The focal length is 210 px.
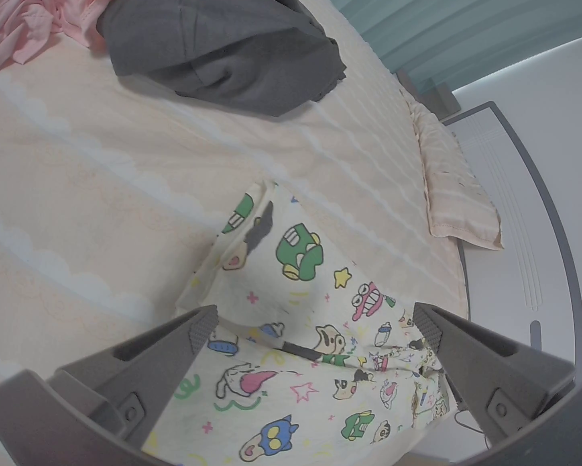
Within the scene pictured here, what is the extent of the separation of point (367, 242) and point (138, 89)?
31.2 cm

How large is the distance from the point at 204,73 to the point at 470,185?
0.921 m

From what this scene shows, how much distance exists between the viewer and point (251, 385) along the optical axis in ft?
0.452

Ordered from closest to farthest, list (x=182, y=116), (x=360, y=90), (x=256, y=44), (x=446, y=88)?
(x=256, y=44) < (x=182, y=116) < (x=360, y=90) < (x=446, y=88)

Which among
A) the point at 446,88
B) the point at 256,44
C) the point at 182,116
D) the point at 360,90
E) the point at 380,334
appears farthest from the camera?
the point at 446,88

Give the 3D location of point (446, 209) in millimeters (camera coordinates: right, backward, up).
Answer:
(461, -517, 61)

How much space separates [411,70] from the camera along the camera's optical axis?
1.023 meters

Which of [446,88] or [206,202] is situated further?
[446,88]

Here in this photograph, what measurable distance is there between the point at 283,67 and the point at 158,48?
112mm

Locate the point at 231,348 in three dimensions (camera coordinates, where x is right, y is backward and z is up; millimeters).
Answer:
(-42, -135, -80)

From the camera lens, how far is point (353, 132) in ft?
1.066

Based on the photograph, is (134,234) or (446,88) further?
(446,88)

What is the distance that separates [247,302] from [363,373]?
0.156m

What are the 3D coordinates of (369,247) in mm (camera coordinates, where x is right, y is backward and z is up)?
(110, -283, -22)

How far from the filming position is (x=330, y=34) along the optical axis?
41.7cm

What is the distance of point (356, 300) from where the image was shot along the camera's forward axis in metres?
0.215

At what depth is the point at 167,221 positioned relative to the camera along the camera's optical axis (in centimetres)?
13.6

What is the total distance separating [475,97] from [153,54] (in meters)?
1.644

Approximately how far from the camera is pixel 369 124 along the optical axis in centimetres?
39.3

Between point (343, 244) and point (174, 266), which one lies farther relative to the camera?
point (343, 244)

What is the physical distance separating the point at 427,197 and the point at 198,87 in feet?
2.101

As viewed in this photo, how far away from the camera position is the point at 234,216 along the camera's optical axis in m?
0.164

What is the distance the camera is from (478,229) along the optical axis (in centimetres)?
55.8
